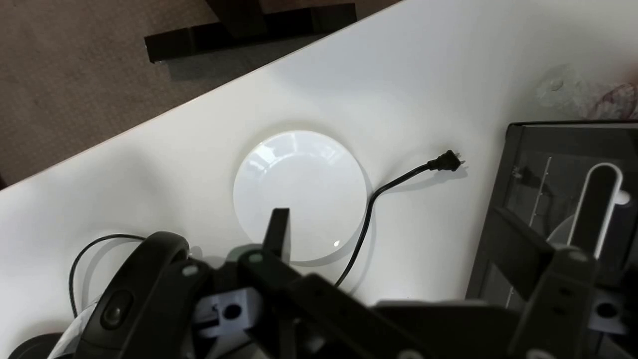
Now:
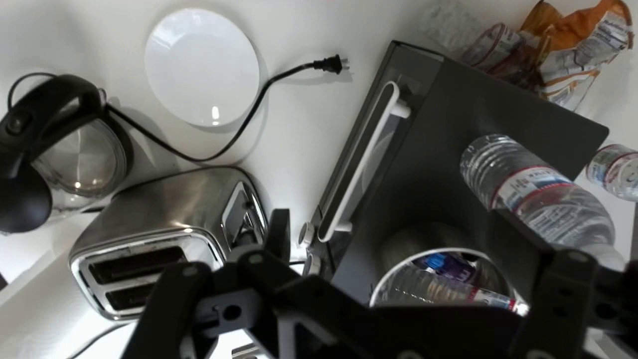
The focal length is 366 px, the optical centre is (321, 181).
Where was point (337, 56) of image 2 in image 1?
[449, 151]
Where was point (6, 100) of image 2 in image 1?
[65, 276]
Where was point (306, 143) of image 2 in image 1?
[427, 257]
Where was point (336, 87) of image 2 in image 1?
[450, 185]
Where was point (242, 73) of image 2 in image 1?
[346, 190]
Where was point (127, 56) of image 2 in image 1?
[210, 197]
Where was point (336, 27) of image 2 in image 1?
[443, 121]
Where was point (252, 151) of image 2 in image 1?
[364, 279]
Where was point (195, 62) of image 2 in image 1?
[291, 189]
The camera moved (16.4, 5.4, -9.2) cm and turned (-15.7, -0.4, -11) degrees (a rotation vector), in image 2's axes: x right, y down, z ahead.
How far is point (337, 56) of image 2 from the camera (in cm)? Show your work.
In image 1: (449, 151)
Lens distortion: small
With the camera's turn undone = (449, 151) rotated by (15.7, 0.4, 11) degrees = (472, 73)
Disparity in x = 472 − 337 = 135 px
Pixels from centre = 472 − 321 = 151 px
Depth = (focal length × move right − pixels from centre × move ahead) / disparity = (366 × 16.4 − 151 × (-9.2)) / 135 = (6002.4 − (-1389.2)) / 135 = 7391.6 / 135 = 54.8 cm
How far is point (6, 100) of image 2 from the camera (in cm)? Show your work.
In image 1: (65, 276)
Lens distortion: small
With the camera's turn undone = (65, 276) rotated by (15.7, 0.4, 11) degrees = (69, 125)
Disparity in x = 69 − 6 = 63 px
Pixels from centre = 69 − 321 = -252 px
Depth = (focal length × move right − pixels from centre × move ahead) / disparity = (366 × 16.4 − (-252) × (-9.2)) / 63 = (6002.4 − 2318.4) / 63 = 3684 / 63 = 58.5 cm
